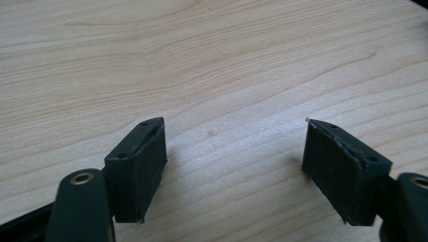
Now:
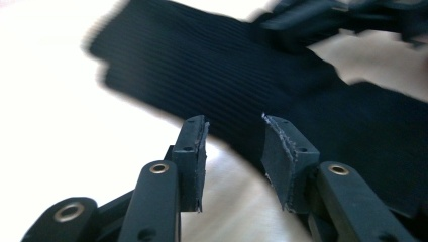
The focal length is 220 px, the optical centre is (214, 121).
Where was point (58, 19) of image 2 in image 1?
out of view
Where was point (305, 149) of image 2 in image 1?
on the gripper
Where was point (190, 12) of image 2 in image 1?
out of view
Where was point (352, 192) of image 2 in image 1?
on the gripper
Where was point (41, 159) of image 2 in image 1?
[320, 64]
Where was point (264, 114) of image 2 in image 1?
moved
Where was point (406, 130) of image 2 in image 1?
out of view
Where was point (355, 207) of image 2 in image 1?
on the gripper
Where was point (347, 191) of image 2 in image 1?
on the gripper
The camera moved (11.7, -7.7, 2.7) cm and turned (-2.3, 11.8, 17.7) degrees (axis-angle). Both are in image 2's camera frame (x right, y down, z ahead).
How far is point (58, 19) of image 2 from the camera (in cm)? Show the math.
Match in image 1: out of view, so can't triangulate
Depth ~ 17.0 cm
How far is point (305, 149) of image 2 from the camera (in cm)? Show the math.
Match in image 1: it moves with the camera, so can't triangulate
Depth ~ 7.0 cm
